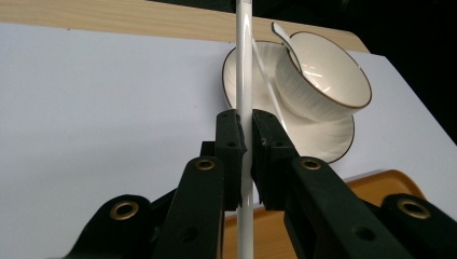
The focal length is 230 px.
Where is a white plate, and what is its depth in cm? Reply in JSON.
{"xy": [321, 138], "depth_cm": 29.0}
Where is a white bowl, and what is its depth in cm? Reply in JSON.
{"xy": [343, 90], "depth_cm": 29.1}
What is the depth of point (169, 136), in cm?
22.7
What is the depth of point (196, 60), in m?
0.29
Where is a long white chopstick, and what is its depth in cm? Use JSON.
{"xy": [245, 212], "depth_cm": 9.3}
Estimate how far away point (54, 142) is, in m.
0.19
